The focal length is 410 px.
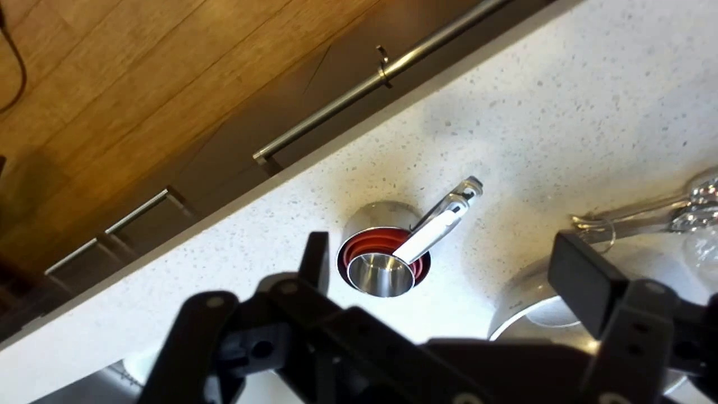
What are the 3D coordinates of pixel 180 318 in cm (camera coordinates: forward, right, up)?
(10.0, -4.4, -2.8)

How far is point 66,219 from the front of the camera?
1.688m

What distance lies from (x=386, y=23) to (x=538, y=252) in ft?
2.047

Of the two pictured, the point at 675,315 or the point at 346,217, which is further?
the point at 346,217

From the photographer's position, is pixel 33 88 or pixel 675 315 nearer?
pixel 675 315

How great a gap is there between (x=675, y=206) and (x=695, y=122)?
0.075 m

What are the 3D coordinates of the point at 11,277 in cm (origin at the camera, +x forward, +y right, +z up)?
(183.7, -156.5, -33.0)

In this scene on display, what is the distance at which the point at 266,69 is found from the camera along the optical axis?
1282mm

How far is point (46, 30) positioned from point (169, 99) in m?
0.390

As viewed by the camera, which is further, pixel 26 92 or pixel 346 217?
pixel 26 92

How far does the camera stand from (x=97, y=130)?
144.2cm

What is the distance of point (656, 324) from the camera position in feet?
0.303

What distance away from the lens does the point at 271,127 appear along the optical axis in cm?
70.4

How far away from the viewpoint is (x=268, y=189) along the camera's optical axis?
1.319 feet

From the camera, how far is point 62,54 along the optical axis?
1298mm

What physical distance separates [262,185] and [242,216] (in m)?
0.038

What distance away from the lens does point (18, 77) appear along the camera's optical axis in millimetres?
1346

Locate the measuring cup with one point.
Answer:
[375, 216]
